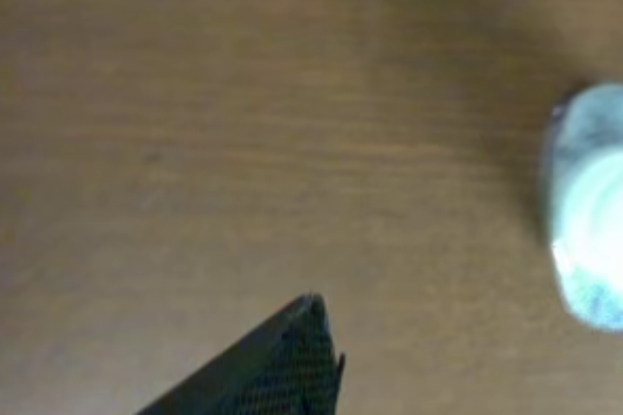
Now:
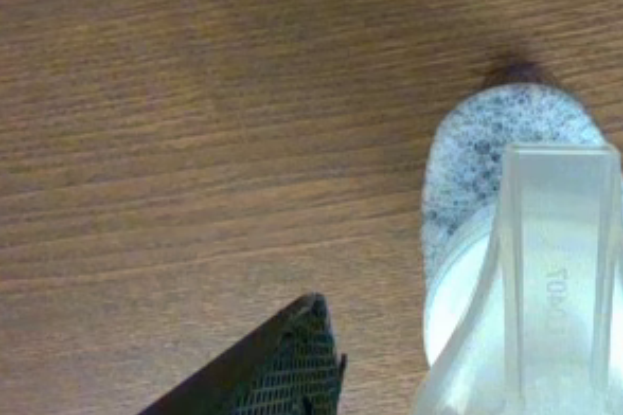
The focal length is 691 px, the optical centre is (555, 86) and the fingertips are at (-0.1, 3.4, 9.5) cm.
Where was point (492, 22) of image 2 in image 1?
[576, 58]
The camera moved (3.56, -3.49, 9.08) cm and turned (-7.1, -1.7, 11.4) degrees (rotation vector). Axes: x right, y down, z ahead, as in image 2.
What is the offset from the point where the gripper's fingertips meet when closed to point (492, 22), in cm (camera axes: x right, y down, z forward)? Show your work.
Same point in image 1: (576, 58)
Lens distortion: small
Without the rotation = (576, 58) rotated by (7.1, 1.7, -11.4) degrees = (582, -34)
Shift in x = 582 - 492 = 90 px
Pixels from centre = 582 - 555 = 27 px
Depth = (focal length * move right - pixels from centre * move ahead) / shift = (691 * 3.56 - 27 * 9.08) / 90 = (2459.96 - 245.16) / 90 = 2214.8 / 90 = 24.6 cm
Right of the camera = (x - centre x) * depth / focal length = (492 - 555) * 24.6 / 691 = -2.2 cm
Down from the camera = (y - centre y) * depth / focal length = (22 - 86) * 24.6 / 691 = -2.3 cm
Offset = (right, down, depth) - fingertips = (-2.2, -2.3, 24.6) - (-0.1, 3.4, 9.5) = (-2.1, -5.7, 15.1) cm
Is that point where the fingertips would close? no
